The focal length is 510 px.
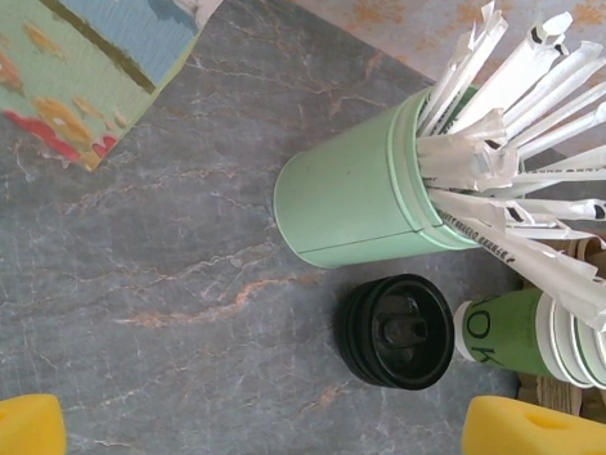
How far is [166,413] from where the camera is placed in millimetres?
345

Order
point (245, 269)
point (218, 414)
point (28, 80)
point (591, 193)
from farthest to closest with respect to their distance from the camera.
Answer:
1. point (591, 193)
2. point (245, 269)
3. point (218, 414)
4. point (28, 80)

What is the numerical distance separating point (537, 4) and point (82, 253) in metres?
0.43

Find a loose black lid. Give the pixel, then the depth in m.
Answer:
[393,330], 0.415 m

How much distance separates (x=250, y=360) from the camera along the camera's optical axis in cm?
38.8

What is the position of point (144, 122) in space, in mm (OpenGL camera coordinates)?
(-119, 79, -371)

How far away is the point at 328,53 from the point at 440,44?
0.388 ft

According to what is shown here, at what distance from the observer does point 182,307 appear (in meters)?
0.36

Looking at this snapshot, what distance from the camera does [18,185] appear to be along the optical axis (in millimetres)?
315

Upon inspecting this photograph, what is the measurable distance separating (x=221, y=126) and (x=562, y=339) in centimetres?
31.9

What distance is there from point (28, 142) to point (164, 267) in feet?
0.41

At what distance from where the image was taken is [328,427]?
0.42 meters

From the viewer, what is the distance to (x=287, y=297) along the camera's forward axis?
1.363 ft

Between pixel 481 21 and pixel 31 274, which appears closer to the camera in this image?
pixel 481 21

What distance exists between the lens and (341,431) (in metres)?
0.42

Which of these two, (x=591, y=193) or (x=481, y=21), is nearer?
(x=481, y=21)

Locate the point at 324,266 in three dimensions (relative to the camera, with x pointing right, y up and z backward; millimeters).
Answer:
(18, -33, -434)

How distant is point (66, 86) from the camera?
257 mm
